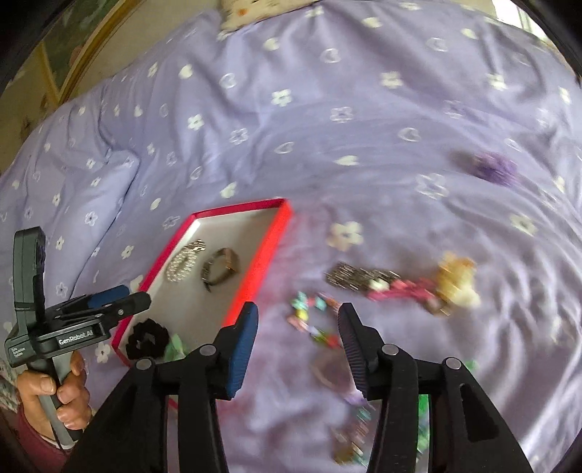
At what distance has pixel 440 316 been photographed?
6.47 inches

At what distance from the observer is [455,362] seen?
6.2 cm

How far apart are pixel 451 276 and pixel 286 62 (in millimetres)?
516

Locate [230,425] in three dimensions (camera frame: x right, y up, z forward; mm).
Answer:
(-57, -154, 144)

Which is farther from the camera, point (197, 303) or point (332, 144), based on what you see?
point (332, 144)

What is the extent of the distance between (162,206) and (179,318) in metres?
0.352

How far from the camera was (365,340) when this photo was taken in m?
0.084

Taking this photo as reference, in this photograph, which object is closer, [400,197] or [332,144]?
[400,197]

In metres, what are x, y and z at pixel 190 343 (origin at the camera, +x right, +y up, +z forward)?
(-0.121, -0.109, 0.221)

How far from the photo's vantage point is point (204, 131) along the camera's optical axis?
1.586 feet

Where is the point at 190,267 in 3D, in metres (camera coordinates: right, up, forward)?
(-0.163, -0.028, 0.317)

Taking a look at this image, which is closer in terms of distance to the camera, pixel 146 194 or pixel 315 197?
pixel 315 197

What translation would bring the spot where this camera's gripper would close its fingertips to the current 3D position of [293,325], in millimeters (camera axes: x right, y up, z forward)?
(-3, -36, 76)

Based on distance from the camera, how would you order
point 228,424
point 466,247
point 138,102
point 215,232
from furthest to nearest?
point 138,102
point 215,232
point 466,247
point 228,424

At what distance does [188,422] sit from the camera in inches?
1.67

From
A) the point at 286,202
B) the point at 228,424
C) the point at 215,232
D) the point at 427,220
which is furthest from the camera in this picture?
the point at 215,232

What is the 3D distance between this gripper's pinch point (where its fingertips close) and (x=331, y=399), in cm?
8.8

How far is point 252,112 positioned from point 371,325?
1.612ft

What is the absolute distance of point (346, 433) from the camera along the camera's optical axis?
121 mm

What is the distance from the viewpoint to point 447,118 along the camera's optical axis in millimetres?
313

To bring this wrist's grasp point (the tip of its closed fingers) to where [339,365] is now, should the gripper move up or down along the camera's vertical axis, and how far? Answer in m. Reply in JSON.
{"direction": "down", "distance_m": 0.060}

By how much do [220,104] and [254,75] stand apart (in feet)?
0.364

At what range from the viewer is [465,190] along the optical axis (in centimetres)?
23.3

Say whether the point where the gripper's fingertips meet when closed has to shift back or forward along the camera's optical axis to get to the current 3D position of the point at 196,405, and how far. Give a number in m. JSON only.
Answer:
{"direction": "back", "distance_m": 0.080}

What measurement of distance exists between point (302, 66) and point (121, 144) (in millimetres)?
719

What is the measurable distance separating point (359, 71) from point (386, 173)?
0.887 feet

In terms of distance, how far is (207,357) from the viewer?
0.071m
